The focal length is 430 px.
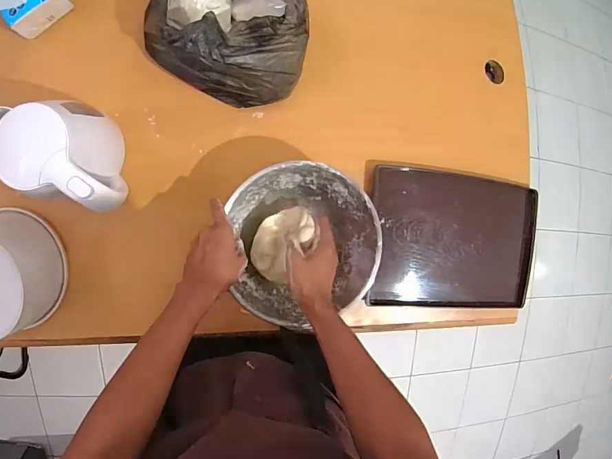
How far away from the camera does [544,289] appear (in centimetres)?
178.5

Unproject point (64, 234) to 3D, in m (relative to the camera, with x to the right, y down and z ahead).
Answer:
(-0.384, -0.004, 0.611)

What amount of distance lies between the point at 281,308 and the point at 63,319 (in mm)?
367

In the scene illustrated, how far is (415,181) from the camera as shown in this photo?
0.73 meters

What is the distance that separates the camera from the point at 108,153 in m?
0.59

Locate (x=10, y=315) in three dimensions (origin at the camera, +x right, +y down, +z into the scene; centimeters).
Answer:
(-41.0, 10.8, 48.5)

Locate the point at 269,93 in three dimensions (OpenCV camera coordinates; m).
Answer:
(-0.048, -0.210, 0.633)

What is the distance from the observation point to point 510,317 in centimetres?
80.9

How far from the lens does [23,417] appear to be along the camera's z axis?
4.513 feet

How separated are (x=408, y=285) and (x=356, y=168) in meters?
0.23

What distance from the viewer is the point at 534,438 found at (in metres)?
1.85

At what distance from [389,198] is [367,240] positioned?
102 millimetres

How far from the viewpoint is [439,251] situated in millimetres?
753

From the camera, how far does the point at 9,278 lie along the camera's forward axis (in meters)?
0.49

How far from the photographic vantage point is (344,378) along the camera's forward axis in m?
0.49

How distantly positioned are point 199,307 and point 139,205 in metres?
0.25
